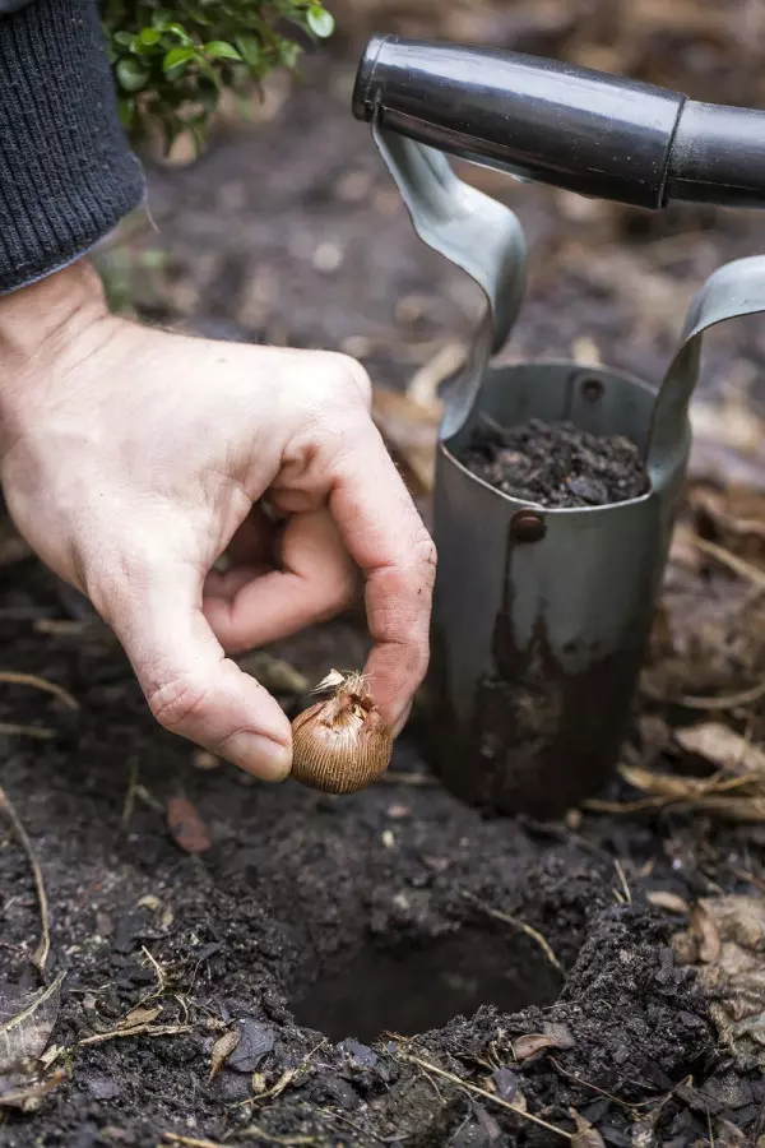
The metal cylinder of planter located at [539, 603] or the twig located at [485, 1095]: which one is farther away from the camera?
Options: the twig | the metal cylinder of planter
the metal cylinder of planter
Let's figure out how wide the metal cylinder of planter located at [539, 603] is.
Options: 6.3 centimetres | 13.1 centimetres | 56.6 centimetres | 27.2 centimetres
6.3 centimetres
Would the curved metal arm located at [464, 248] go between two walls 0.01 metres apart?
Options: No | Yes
No
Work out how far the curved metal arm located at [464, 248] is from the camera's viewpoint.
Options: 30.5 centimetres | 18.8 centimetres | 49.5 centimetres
49.5 centimetres
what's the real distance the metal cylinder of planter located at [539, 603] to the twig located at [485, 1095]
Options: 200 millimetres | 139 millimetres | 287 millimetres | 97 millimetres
139 millimetres
